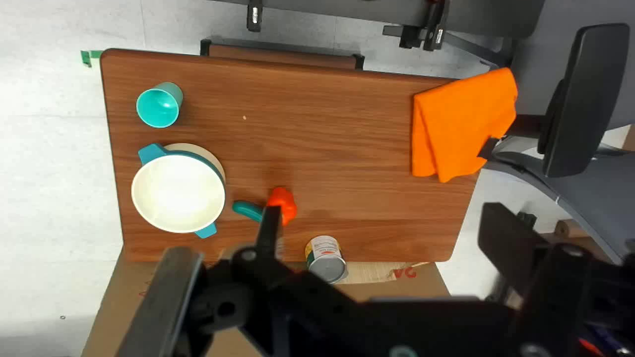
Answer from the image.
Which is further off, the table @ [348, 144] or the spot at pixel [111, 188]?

the spot at pixel [111, 188]

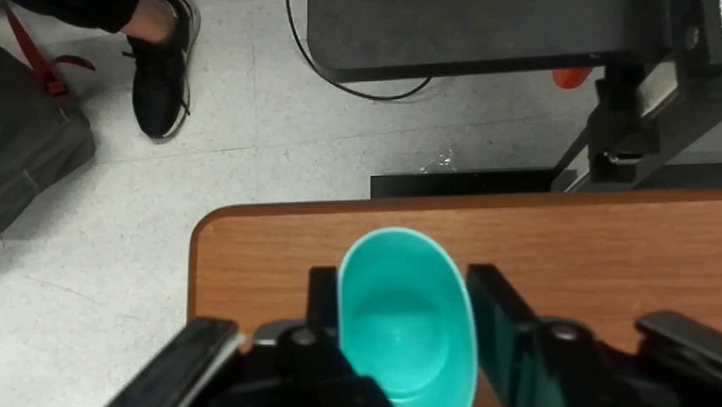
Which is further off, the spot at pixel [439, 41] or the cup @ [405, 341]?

the spot at pixel [439, 41]

